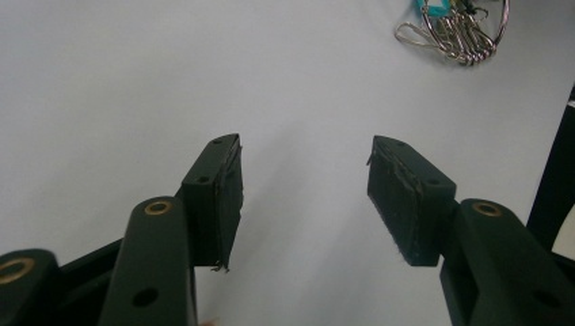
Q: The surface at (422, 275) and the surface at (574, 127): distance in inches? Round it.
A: 8 in
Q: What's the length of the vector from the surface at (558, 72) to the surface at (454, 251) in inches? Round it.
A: 10 in
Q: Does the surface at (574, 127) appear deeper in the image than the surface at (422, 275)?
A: Yes
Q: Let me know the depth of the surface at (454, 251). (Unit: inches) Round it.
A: 3 in
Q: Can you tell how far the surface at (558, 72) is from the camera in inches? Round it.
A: 9 in
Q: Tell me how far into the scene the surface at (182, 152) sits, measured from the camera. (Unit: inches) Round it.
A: 6 in
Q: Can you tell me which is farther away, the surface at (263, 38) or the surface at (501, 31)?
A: The surface at (501, 31)
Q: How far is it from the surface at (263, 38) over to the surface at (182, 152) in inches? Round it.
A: 3 in
